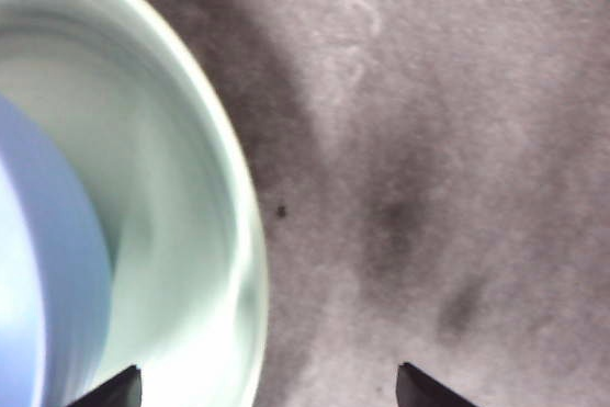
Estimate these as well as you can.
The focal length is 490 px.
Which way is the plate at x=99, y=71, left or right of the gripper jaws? Left
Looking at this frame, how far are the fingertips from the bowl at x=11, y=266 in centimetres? About 11.2 cm
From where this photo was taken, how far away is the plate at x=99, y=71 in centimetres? About 15.9 cm
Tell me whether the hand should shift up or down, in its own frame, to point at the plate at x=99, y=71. Up
